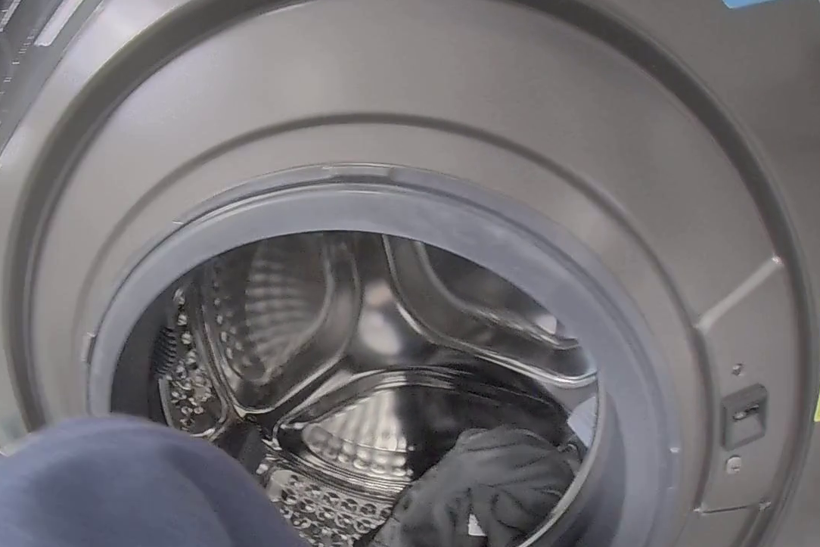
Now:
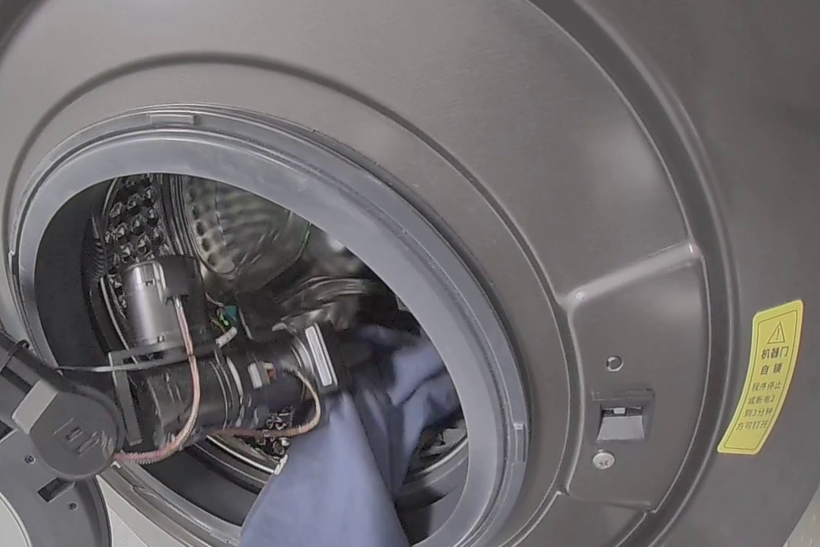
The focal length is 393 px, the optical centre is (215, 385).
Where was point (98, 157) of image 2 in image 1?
[252, 215]
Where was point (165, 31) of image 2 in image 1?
[348, 88]
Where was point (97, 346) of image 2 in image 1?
hidden
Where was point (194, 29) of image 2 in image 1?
[382, 89]
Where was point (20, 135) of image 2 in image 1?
[129, 197]
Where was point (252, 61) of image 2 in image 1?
[442, 123]
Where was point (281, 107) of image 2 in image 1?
[469, 166]
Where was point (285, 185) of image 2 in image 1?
[479, 239]
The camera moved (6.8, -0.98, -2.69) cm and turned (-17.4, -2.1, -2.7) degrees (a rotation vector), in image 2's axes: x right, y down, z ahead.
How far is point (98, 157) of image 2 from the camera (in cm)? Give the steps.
Match in image 1: (252, 215)
Lens distortion: too large to triangulate
Depth ≈ 14.0 cm
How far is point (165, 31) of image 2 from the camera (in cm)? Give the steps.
Match in image 1: (348, 88)
Lens distortion: too large to triangulate
Depth ≈ 9.8 cm
